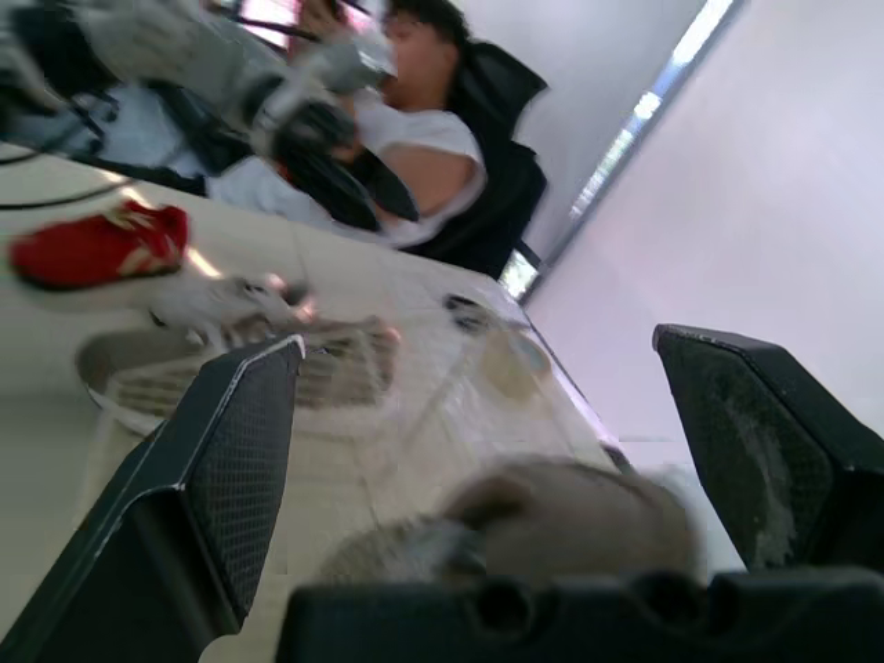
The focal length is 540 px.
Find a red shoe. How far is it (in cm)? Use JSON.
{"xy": [133, 241], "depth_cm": 51.3}
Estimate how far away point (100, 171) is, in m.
0.637
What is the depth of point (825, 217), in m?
0.784
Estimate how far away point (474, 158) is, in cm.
105.8
